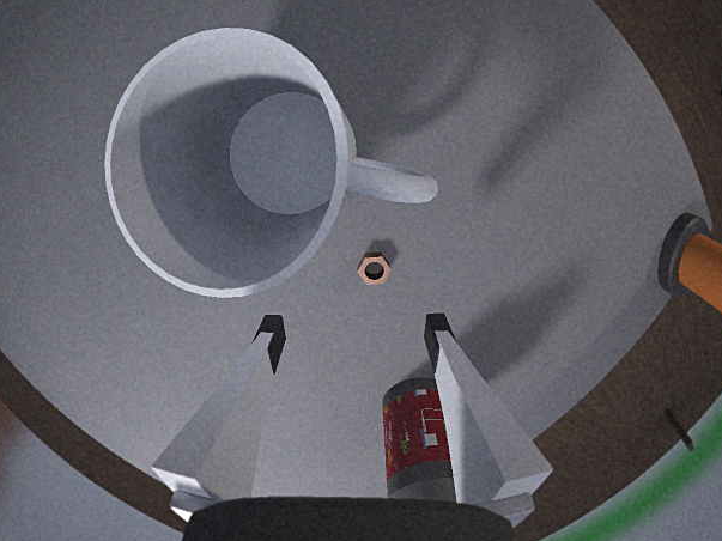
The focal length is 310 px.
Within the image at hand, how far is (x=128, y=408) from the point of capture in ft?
0.948

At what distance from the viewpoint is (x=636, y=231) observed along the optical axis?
0.637ft

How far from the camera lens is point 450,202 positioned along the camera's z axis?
0.628 feet

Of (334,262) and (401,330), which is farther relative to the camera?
(401,330)

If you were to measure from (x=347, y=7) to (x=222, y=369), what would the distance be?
301mm

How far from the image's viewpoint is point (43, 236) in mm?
196

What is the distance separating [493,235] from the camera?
20.0 centimetres

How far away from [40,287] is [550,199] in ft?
1.727

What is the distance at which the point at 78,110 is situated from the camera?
0.153 meters

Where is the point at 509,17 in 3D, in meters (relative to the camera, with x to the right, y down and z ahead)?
(0.100, -0.170, 0.138)

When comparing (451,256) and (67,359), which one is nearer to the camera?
(451,256)

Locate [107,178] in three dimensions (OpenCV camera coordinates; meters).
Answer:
(-0.087, -0.032, 0.076)

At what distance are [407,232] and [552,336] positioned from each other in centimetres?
17.0

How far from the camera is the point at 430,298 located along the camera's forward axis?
0.720 ft

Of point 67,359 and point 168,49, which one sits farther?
point 67,359

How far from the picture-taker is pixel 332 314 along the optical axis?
0.737ft

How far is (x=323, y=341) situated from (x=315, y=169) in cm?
13.0
